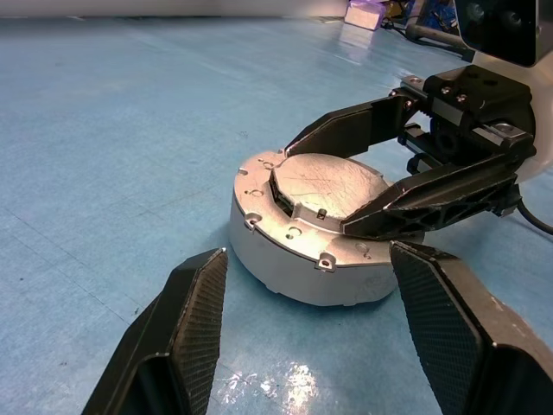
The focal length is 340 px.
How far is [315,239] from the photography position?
13.6 centimetres

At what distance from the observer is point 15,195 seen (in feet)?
0.571

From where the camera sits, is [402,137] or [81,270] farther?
[402,137]

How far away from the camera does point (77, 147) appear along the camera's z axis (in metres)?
0.218

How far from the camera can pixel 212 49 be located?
1.510 feet

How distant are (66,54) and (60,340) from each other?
0.338 meters

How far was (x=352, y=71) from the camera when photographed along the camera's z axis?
1.716 feet

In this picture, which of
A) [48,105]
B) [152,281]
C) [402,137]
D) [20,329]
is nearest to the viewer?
[20,329]

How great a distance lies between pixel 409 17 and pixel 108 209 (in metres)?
1.081

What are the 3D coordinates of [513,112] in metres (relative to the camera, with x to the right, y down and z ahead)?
(0.106, -0.046, 0.150)

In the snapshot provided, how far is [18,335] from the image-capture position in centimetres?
12.0

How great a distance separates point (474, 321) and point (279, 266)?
80 millimetres

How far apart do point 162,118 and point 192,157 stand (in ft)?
0.209

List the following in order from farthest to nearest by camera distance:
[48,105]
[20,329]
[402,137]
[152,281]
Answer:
1. [48,105]
2. [402,137]
3. [152,281]
4. [20,329]

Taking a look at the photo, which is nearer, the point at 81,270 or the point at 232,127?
the point at 81,270

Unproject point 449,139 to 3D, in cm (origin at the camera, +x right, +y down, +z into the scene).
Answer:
(8.7, -3.7, 16.9)

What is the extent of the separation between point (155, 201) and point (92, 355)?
92 millimetres

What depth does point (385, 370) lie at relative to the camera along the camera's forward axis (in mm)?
135

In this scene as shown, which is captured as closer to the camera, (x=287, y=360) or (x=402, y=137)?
(x=287, y=360)

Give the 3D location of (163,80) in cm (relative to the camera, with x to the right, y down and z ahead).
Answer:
(-11.3, -13.3, 33.7)

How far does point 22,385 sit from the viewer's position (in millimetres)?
107

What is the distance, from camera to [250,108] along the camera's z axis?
32.6 centimetres

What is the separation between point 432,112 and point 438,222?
0.067 m
